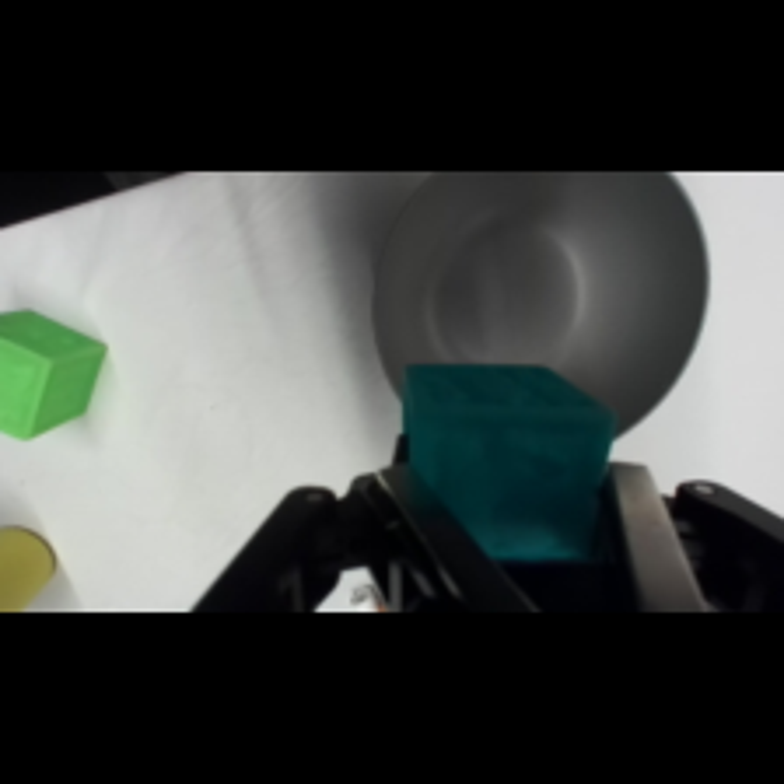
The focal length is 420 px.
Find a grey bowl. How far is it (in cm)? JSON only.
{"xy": [596, 278], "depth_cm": 26.9}
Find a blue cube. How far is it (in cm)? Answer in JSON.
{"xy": [519, 456], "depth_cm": 11.0}
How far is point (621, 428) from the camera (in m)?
0.248
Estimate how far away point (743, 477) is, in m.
0.316
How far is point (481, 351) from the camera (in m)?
0.287
